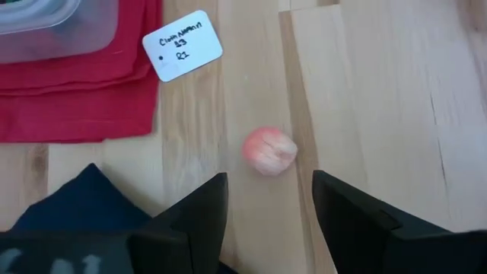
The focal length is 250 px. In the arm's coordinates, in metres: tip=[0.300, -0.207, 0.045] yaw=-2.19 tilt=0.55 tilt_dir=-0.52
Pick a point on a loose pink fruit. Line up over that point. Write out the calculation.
Loose pink fruit: at (269, 149)
Going straight down, the gripper lands at: (266, 184)
Gap right in the image: about 0.002 m
Gap up in the image: about 0.020 m
Image right, in the arm's axes = (cos(yaw), sin(yaw)) = (cos(-2.19), sin(-2.19)) = (-0.580, -0.814)
Image up, in the arm's axes = (-sin(yaw), cos(yaw)) = (0.814, -0.580)
Move = gap right * image right + gap up * image up = 0.002 * (-0.580, -0.814) + 0.020 * (0.814, -0.580) = (0.015, -0.013) m
New position = tip + move = (0.300, -0.207) + (0.015, -0.013) = (0.315, -0.220) m
Length of the move = sqrt(0.015^2 + (-0.013)^2) = 0.01985 m
Lined up already (within 0.02 m)? 0.01985 < 0.02, so yes
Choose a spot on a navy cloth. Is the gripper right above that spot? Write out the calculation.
Navy cloth: at (80, 202)
Going straight down, the gripper lands at: (266, 184)
Gap right in the image: about -0.121 m
Gap up in the image: about -0.011 m
Image right, in the arm's axes = (cos(yaw), sin(yaw)) = (cos(-2.19), sin(-2.19)) = (-0.580, -0.814)
Image up, in the arm's axes = (-sin(yaw), cos(yaw)) = (0.814, -0.580)
Move = gap right * image right + gap up * image up = -0.121 * (-0.580, -0.814) + (-0.011) * (0.814, -0.580) = (0.061, 0.105) m
New position = tip + move = (0.300, -0.207) + (0.061, 0.105) = (0.361, -0.102) m
Length of the move = sqrt(0.061^2 + 0.105^2) = 0.121 m
Lined up (within 0.02 m)? 0.121 >= 0.02, so no
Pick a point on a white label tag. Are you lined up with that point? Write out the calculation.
White label tag: at (183, 44)
Going straight down, the gripper lands at: (266, 184)
Gap right in the image: about -0.058 m
Gap up in the image: about 0.099 m
Image right, in the arm's axes = (cos(yaw), sin(yaw)) = (cos(-2.19), sin(-2.19)) = (-0.580, -0.814)
Image up, in the arm's axes = (-sin(yaw), cos(yaw)) = (0.814, -0.580)
Move = gap right * image right + gap up * image up = -0.058 * (-0.580, -0.814) + 0.099 * (0.814, -0.580) = (0.114, -0.010) m
New position = tip + move = (0.300, -0.207) + (0.114, -0.010) = (0.414, -0.217) m
Length of the move = sqrt(0.114^2 + (-0.010)^2) = 0.114 m
Lined up (within 0.02 m)? 0.114 >= 0.02, so no
